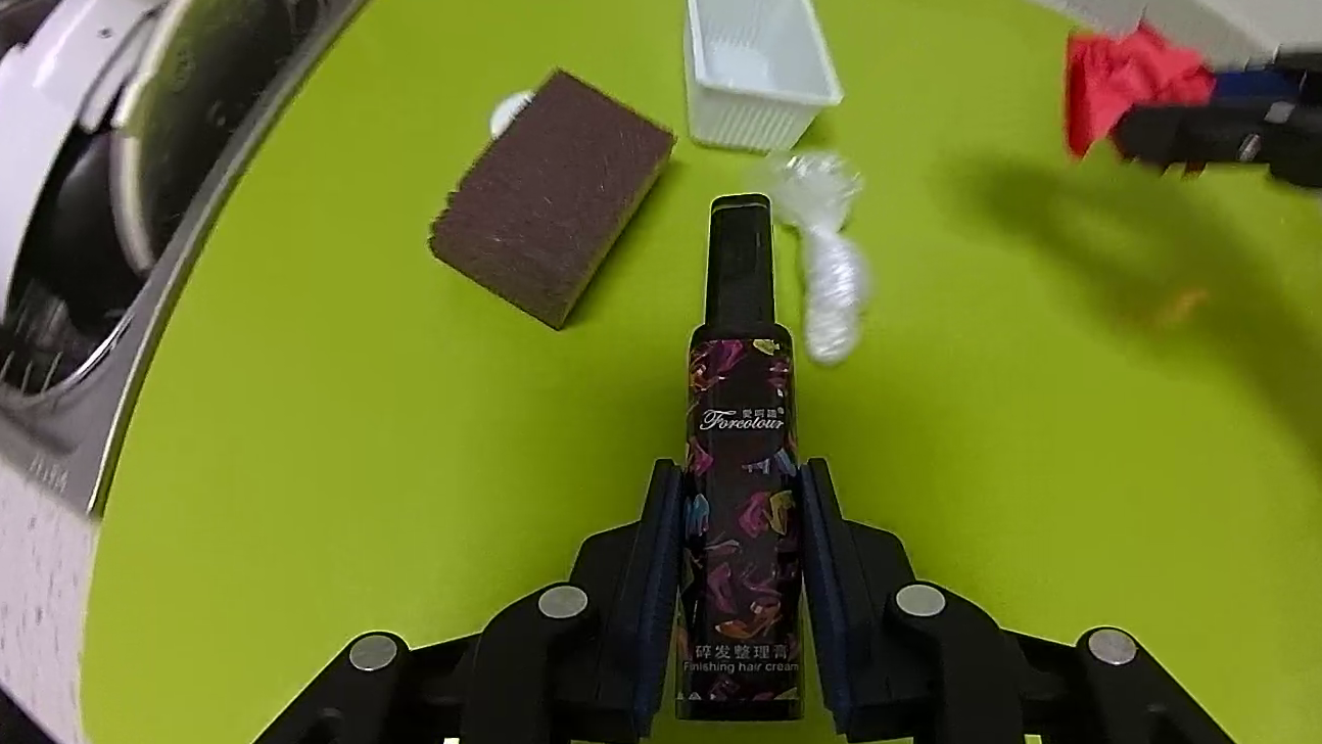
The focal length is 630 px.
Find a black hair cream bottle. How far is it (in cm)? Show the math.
Location: (743, 454)
Opposite edges: (686, 457), (796, 458)
Size in pixels = √((796 − 686)² + (458 − 457)²) = 110 px
Real size ≈ 2.1 cm
Depth = focal length × real size / size in pixels = 630 × 2.1 / 110 = 12.0 cm
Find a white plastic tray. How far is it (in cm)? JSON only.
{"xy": [754, 55], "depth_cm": 26.1}
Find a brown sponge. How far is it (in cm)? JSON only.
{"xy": [550, 193], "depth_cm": 16.7}
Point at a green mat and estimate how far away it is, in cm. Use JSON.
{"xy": [325, 454], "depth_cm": 15.4}
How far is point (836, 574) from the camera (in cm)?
8.3
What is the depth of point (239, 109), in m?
0.220
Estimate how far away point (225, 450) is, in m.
0.145
